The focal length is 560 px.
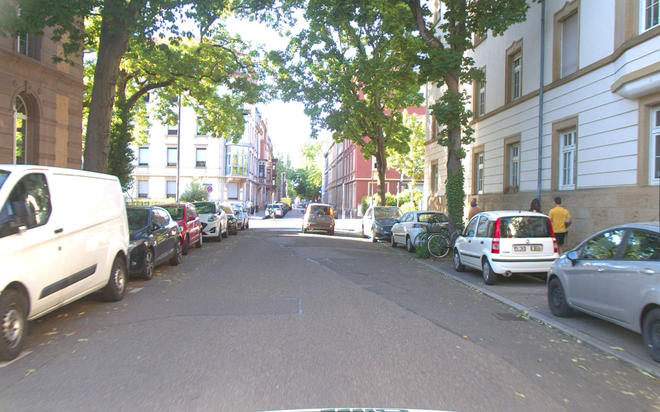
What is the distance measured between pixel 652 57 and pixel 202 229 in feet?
44.8

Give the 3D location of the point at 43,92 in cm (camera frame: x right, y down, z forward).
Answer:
(-1265, -454, 2404)

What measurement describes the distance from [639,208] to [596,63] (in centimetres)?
405

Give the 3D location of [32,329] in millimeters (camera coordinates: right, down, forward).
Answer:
(-3192, 1274, 5843)

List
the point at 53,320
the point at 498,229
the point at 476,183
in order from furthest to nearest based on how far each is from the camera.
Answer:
the point at 476,183 → the point at 498,229 → the point at 53,320

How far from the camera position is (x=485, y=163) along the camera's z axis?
23.0 metres

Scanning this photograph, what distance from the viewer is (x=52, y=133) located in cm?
2465

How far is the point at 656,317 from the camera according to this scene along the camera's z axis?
20.5ft

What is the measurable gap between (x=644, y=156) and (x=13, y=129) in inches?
870

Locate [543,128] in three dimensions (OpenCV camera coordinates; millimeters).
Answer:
(6533, -2231, 17455)

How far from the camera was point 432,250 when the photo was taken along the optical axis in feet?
55.1

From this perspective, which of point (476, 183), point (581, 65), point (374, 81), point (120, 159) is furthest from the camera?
point (120, 159)

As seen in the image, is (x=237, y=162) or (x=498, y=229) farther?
(x=237, y=162)

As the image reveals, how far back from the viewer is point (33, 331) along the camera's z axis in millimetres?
5892

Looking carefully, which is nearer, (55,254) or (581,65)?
(55,254)

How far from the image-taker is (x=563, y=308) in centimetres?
839

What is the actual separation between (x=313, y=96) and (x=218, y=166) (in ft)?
107

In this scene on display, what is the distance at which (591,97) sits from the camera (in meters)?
14.8

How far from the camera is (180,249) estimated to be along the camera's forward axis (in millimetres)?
13924

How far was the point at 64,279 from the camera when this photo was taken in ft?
22.1

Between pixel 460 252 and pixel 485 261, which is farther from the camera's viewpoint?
pixel 460 252

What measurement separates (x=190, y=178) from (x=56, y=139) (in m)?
34.7

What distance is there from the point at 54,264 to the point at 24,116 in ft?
66.9
